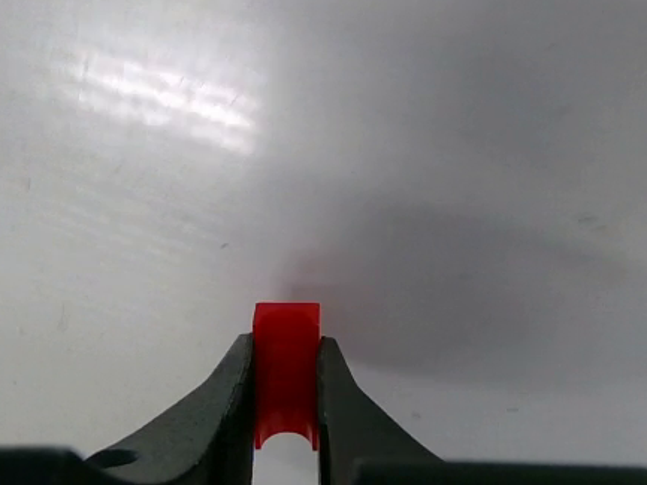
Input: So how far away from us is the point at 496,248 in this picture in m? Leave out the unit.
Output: 0.152
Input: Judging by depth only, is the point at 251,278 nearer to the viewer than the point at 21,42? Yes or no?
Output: No.
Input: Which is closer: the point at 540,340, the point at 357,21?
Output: point at 357,21
